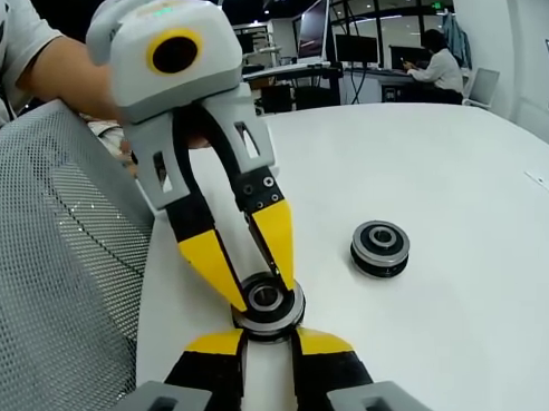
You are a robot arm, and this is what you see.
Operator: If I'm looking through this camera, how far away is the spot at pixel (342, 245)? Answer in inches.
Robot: 6.9 in.
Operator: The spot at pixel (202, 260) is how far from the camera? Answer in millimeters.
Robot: 113 mm.
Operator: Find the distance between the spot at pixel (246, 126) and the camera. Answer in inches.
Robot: 5.1 in.
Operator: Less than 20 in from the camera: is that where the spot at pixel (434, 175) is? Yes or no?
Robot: Yes.
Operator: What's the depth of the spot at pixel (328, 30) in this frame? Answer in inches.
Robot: 22.3 in.
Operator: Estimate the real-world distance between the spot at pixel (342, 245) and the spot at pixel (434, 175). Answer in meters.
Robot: 0.181 m.
